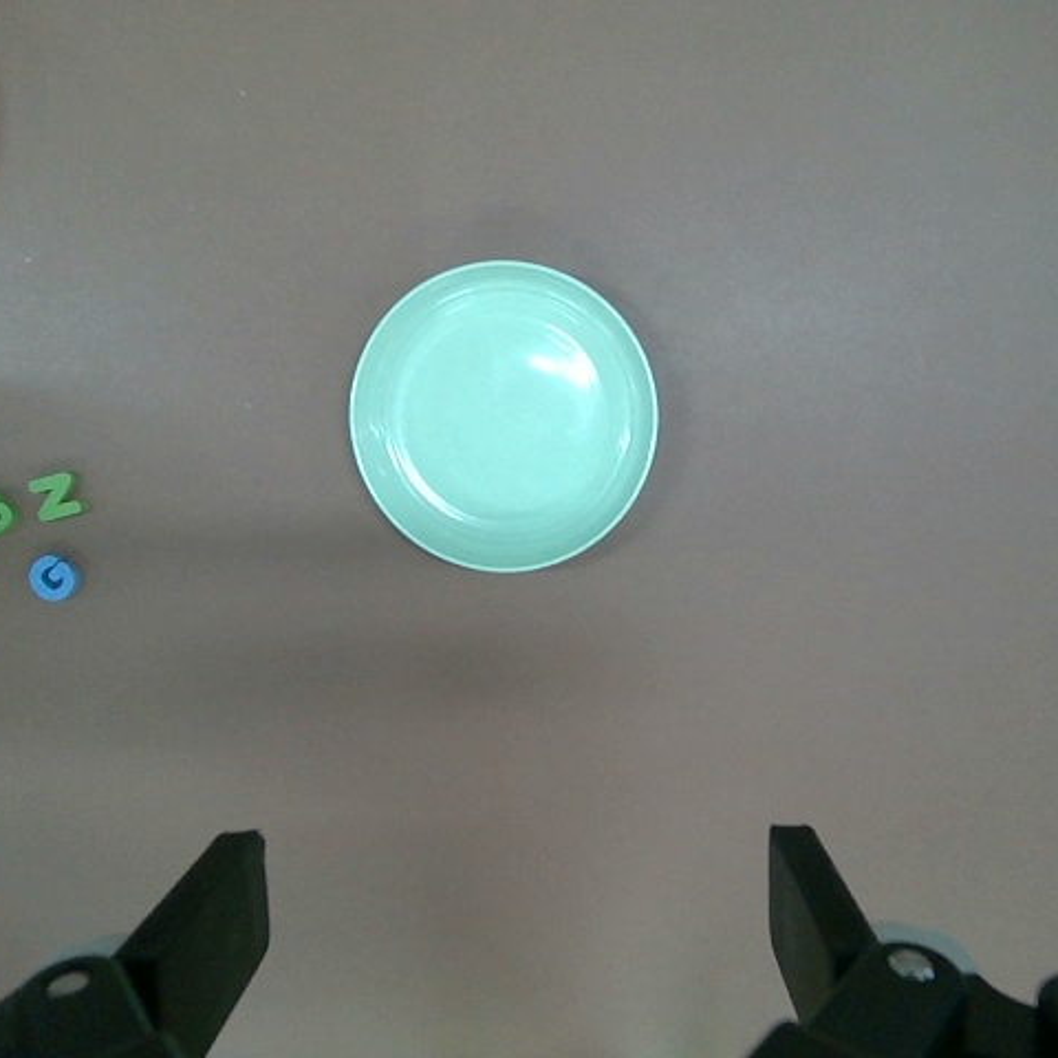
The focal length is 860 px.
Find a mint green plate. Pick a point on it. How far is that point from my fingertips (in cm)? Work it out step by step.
Where the fingertips would meet: at (517, 843), depth ≈ 16.4 cm
Mint green plate: at (503, 408), depth ≈ 56.6 cm
Forward = object depth - fingertip depth = 56.6 - 16.4 = 40.2 cm
Right of the fingertips ≈ -3.5 cm
Down from the fingertips ≈ -14.2 cm
Straight-line distance = √(forward² + right² + down²) = √(40.2² + (-3.5)² + (-14.2)²) = 42.8 cm
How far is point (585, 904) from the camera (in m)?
0.619
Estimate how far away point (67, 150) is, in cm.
55.6
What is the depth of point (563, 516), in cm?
57.1
